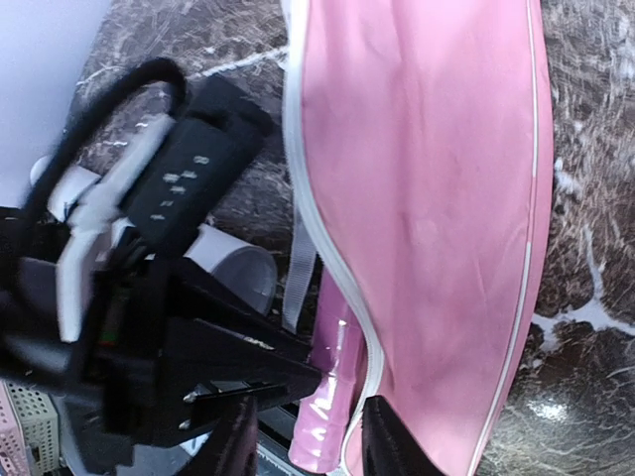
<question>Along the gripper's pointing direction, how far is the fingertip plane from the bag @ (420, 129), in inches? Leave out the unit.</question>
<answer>4.1</answer>
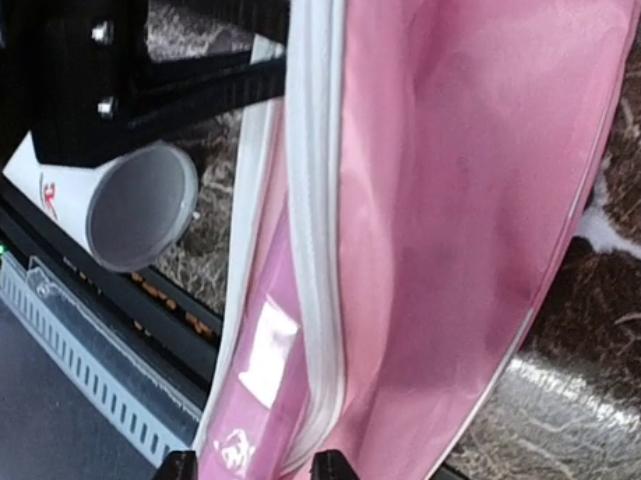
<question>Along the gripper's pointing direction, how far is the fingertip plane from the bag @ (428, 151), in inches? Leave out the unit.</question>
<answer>3.9</answer>
